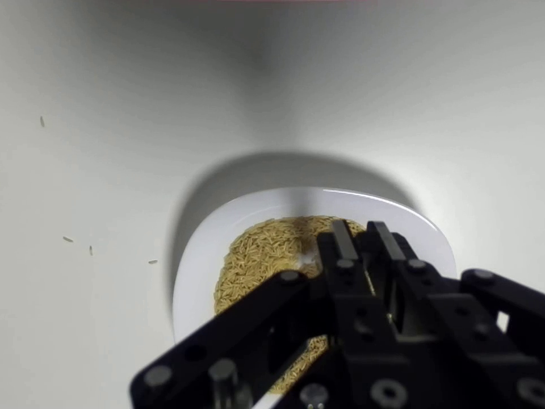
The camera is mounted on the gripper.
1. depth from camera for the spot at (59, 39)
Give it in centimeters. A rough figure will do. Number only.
27
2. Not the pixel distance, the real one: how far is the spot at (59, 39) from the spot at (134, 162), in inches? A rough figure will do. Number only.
4
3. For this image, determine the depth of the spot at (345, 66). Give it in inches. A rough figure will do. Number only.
11
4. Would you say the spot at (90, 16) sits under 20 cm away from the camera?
No.
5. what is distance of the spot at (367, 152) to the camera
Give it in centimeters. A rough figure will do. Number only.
29
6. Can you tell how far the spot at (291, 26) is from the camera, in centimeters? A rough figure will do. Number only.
26
